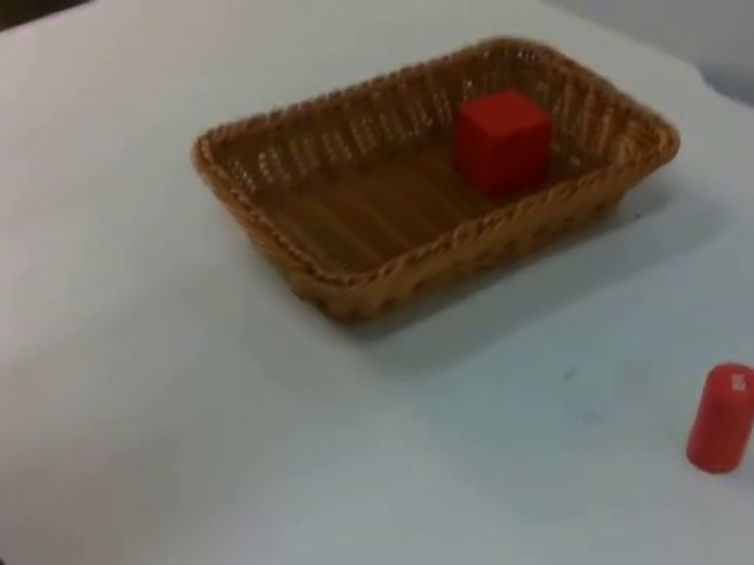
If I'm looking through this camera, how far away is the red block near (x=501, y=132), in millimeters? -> 645 mm.
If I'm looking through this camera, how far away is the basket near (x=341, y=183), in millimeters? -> 697 mm.
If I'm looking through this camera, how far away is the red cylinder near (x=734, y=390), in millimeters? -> 485 mm.
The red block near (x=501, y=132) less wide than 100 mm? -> Yes.
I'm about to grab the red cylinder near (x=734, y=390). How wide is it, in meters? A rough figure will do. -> 0.03 m.
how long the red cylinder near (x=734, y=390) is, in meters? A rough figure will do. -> 0.06 m.
